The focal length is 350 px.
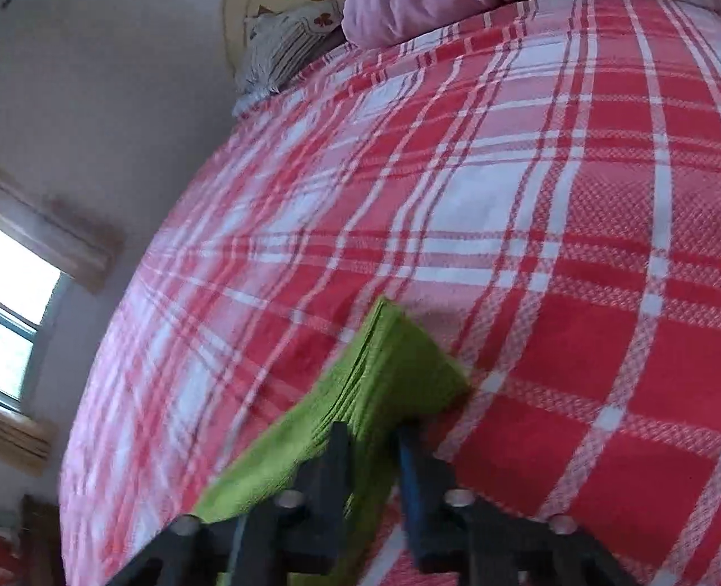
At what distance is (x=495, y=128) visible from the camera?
17.8 centimetres

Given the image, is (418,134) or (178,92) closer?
(418,134)

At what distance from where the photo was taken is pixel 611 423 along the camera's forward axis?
7.7 cm

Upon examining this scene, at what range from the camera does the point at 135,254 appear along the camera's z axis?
1.56 metres

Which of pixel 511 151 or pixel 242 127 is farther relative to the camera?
pixel 242 127

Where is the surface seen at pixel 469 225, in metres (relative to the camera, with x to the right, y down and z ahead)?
(0.049, -0.031, 0.149)

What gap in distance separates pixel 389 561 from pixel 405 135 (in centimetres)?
25.1

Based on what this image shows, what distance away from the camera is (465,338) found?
12.4cm

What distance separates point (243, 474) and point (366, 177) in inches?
7.79

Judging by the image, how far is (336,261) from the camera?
7.82 inches

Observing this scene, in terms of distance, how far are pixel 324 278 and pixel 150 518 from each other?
0.26m

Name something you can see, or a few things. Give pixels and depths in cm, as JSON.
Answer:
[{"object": "bedspread", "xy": [589, 237], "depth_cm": 11.1}, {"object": "pillow", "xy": [281, 51], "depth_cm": 66.7}]

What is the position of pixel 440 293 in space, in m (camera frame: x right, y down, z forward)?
(0.033, 0.000, 0.141)

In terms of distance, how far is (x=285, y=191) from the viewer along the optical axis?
31.4cm

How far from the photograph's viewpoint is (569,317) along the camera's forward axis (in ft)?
0.34

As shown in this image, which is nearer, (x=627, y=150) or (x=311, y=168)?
(x=627, y=150)

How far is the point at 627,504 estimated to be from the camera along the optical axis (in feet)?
0.20

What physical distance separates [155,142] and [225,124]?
1.353 ft
